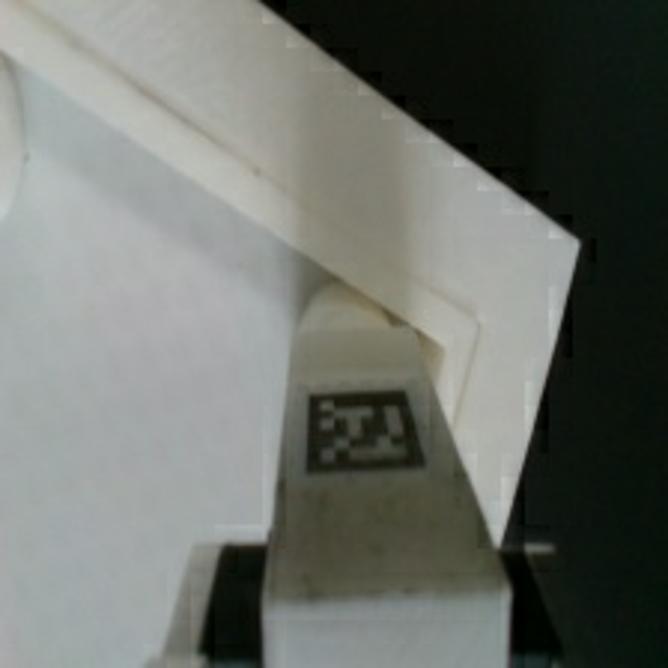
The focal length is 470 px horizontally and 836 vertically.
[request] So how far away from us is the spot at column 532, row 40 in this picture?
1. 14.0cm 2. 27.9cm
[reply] 1
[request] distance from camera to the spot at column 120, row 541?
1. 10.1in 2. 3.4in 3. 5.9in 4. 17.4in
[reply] 3
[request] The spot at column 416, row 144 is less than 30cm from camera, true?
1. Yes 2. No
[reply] 1
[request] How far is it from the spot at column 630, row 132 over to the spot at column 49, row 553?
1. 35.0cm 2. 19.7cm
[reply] 2
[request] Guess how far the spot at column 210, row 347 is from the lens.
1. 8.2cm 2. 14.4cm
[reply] 2
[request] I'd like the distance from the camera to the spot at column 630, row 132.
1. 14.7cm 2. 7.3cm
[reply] 1
